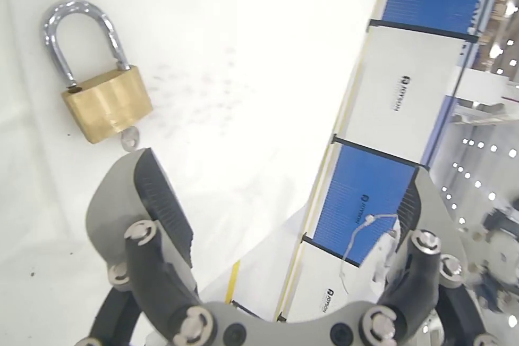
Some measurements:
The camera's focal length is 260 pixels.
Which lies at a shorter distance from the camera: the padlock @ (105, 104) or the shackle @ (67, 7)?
the shackle
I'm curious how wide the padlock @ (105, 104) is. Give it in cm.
3.7cm
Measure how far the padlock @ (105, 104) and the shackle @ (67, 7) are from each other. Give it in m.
0.053m
